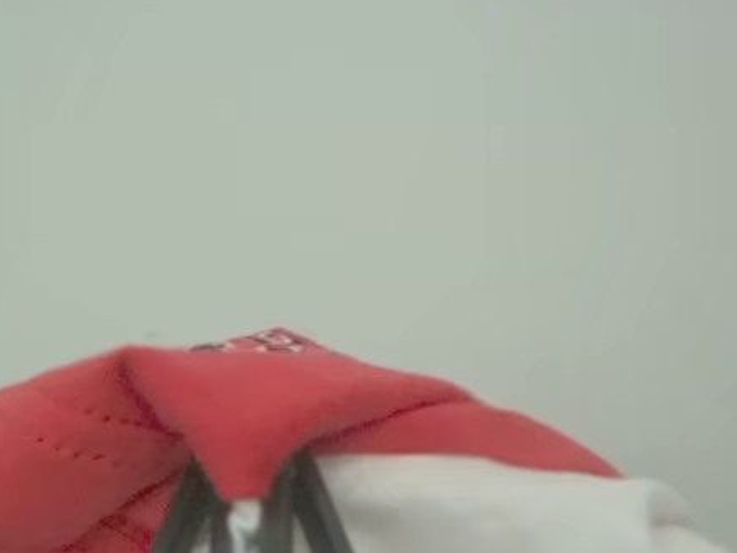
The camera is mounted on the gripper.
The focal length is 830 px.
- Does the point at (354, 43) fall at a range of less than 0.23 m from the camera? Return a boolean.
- false
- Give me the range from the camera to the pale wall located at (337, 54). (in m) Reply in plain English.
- The distance from the camera to the pale wall located at (337, 54) is 0.459 m.
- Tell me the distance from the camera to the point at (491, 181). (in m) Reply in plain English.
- The point at (491, 181) lies at roughly 0.465 m from the camera.
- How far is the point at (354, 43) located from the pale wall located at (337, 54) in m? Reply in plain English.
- The direct distance between the point at (354, 43) and the pale wall located at (337, 54) works out to 0.010 m.
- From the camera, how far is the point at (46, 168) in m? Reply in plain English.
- The point at (46, 168) sits 0.467 m from the camera.
